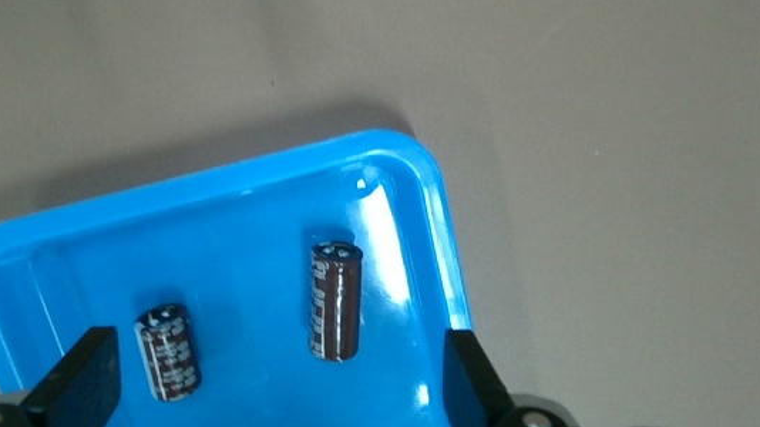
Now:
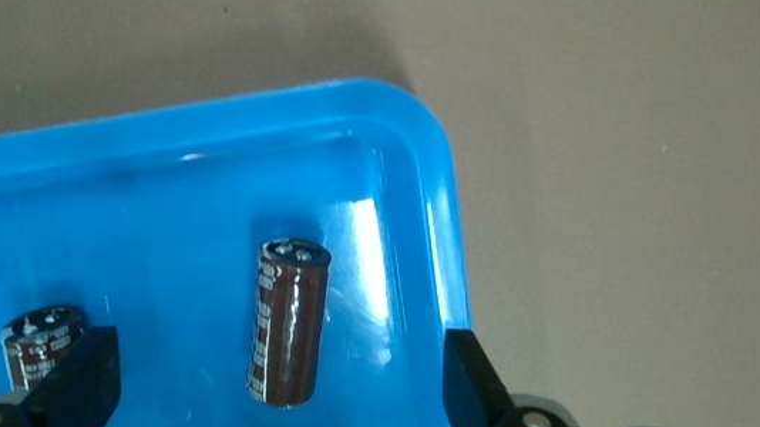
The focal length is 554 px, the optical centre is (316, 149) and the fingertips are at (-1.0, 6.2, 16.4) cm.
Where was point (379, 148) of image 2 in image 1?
[390, 173]
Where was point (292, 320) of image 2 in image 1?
[339, 300]
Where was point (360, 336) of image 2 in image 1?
[387, 308]
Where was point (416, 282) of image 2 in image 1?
[424, 266]
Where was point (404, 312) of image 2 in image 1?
[418, 289]
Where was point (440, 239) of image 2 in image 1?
[439, 235]
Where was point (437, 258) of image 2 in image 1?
[438, 250]
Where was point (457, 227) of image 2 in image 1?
[450, 225]
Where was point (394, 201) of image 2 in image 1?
[404, 209]
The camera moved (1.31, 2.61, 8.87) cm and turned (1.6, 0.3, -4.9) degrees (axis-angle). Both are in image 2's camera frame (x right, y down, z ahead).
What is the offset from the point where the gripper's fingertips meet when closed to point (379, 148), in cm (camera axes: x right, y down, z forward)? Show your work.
Match in image 1: (390, 173)
Lens distortion: small
Without the rotation = (390, 173) rotated by (-1.6, -0.3, 4.9) degrees = (384, 195)
Shift in y = 195 - 148 = 47 px
Pixels from centre = 195 - 149 = 46 px
Depth = (focal length * move down - pixels from centre * move ahead) / shift = (554 * 2.61 - 46 * 8.87) / 47 = (1445.94 - 408.02) / 47 = 1037.92 / 47 = 22.1 cm
Right of the camera = (x - centre x) * depth / focal length = (379 - 316) * 22.1 / 554 = 2.5 cm
Down from the camera = (y - centre y) * depth / focal length = (148 - 149) * 22.1 / 554 = 0.0 cm
From the fingertips = (right, down, depth) - fingertips = (2.5, 0.0, 22.1) - (-1.0, 6.2, 16.4) = (3.5, -6.2, 5.7) cm
Would the fingertips close on that exact spot? no
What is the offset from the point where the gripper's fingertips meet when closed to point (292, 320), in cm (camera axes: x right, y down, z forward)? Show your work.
Match in image 1: (339, 300)
Lens distortion: small
Without the rotation = (339, 300) rotated by (-1.6, -0.3, 4.9) degrees = (323, 318)
Shift in x = 323 - 292 = 31 px
Pixels from centre = 323 - 316 = 7 px
Depth = (focal length * move right - pixels from centre * move ahead) / shift = (554 * 1.31 - 7 * 8.87) / 31 = (725.74 - 62.09) / 31 = 663.65 / 31 = 21.4 cm
Right of the camera = (x - centre x) * depth / focal length = (292 - 316) * 21.4 / 554 = -0.9 cm
Down from the camera = (y - centre y) * depth / focal length = (320 - 149) * 21.4 / 554 = 6.6 cm
From the fingertips = (right, down, depth) - fingertips = (-0.9, 6.6, 21.4) - (-1.0, 6.2, 16.4) = (0.1, 0.4, 5.0) cm
Would the fingertips close on that exact spot? no
